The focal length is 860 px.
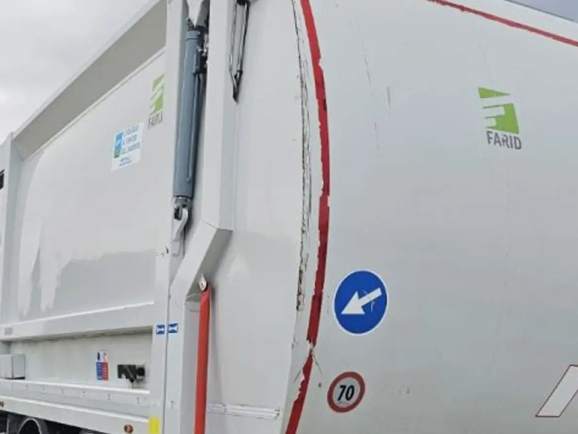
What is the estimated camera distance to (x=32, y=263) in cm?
666

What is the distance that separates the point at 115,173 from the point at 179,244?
1.26 metres

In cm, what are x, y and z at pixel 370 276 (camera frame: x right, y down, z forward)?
(33, 25, 361)

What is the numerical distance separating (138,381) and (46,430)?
1534 mm

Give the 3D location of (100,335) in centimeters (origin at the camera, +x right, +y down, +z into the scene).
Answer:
(-115, 72, 514)

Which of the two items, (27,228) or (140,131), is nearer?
(140,131)

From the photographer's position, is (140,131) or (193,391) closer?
(193,391)

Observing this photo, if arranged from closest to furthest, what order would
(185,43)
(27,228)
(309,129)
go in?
(309,129), (185,43), (27,228)

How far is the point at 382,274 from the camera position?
3.65 meters

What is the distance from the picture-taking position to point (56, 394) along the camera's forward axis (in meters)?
5.71

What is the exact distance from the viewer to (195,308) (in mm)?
4035

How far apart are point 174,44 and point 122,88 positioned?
1.01 metres

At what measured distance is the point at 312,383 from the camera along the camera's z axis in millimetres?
3481

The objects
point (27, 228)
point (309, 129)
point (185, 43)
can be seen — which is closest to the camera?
point (309, 129)

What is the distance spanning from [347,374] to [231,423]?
59cm

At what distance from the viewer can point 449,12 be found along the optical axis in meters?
4.33

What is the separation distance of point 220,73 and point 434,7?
1050mm

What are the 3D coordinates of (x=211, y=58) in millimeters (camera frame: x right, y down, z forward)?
(-382, -758, 4253)

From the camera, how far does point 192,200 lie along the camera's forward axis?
13.8 feet

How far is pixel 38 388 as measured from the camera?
608 centimetres

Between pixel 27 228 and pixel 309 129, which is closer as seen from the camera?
pixel 309 129

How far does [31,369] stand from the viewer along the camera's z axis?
640cm

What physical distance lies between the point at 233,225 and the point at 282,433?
0.96m
